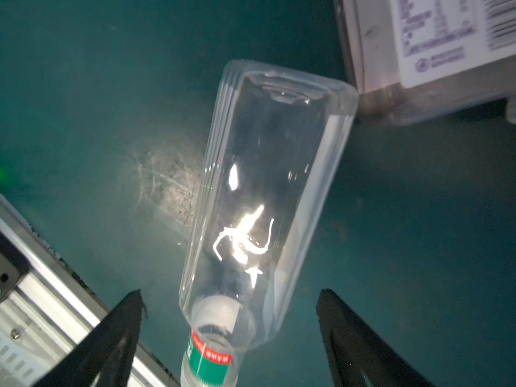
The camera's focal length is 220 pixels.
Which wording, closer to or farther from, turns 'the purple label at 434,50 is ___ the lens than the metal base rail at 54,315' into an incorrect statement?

farther from

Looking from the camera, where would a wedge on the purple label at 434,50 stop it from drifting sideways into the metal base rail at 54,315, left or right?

left

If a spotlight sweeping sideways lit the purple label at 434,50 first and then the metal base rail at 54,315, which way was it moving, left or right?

left

